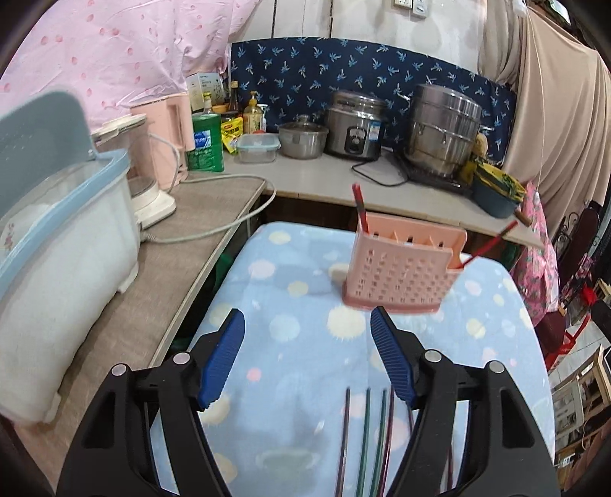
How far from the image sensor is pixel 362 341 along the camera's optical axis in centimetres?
32.8

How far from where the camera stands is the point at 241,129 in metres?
0.841

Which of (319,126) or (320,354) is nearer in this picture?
(320,354)

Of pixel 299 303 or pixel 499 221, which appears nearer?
pixel 299 303

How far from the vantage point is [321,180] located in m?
0.677

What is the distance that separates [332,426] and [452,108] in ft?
2.849

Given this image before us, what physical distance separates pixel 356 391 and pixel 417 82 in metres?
1.164

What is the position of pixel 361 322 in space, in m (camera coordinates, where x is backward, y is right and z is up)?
(-0.356, 0.089, -0.119)

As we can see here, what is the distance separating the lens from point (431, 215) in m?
0.588

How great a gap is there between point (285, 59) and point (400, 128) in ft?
2.091

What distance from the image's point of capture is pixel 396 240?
344 millimetres

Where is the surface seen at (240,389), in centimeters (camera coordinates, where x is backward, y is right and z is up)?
(-25.9, -8.6, -18.6)

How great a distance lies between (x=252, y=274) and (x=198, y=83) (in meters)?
0.855

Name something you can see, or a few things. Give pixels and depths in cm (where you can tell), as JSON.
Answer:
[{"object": "rice cooker", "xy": [357, 126], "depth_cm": 74.3}, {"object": "steamer pot", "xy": [443, 130], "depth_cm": 60.6}, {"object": "pink perforated utensil holder", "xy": [401, 268], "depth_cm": 31.1}, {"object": "cable", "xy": [214, 229]}, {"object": "blue lid", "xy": [47, 137]}, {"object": "pink kettle", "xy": [164, 126], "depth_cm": 43.3}]

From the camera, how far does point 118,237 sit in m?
0.229

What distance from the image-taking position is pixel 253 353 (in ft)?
0.992

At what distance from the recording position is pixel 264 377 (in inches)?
10.92

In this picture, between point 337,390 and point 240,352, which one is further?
point 240,352
